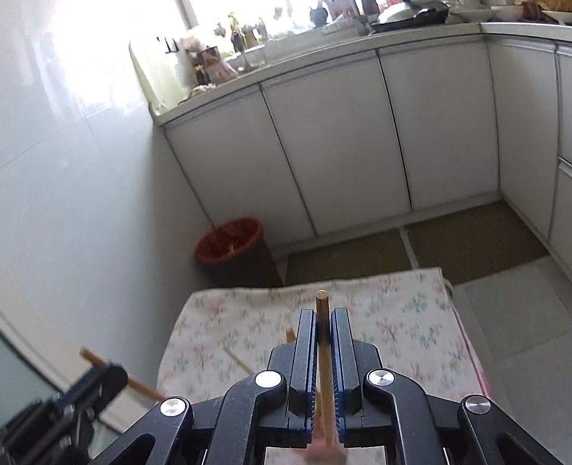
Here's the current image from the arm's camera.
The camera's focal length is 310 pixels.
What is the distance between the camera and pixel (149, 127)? Its depth is about 96.8 centimeters.
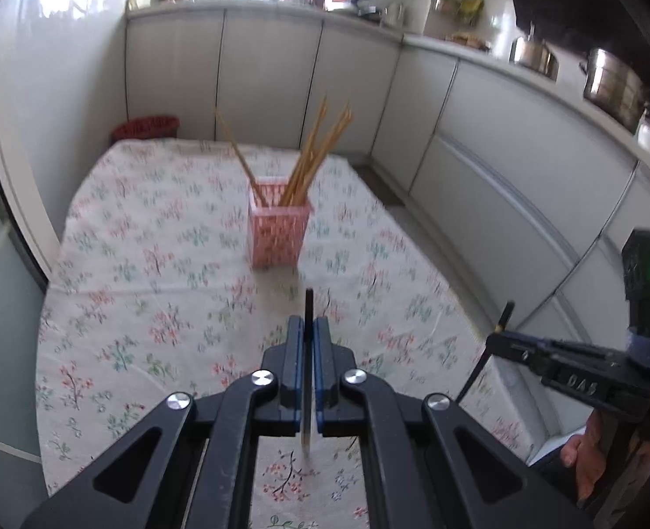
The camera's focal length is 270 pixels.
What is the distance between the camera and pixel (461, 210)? Its depth is about 87.9 centimeters.
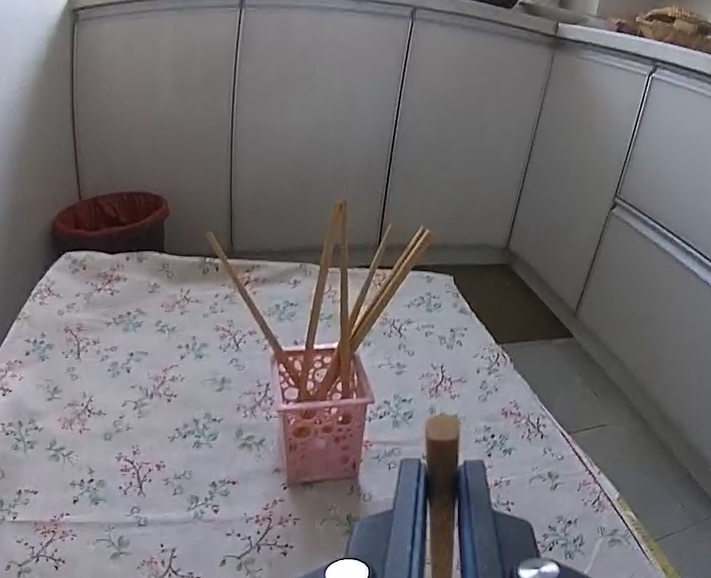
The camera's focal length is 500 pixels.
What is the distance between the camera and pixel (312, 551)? Its depth is about 35.8 centimeters.
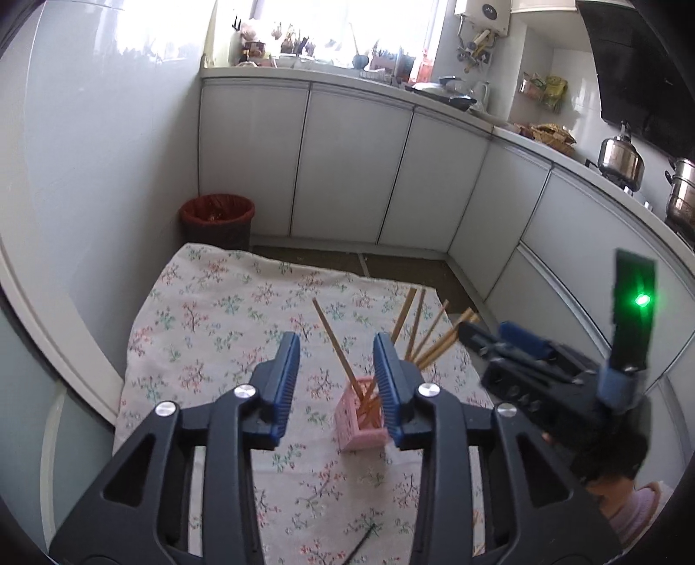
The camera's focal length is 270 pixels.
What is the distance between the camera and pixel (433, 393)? Its depth is about 7.9 centimeters.
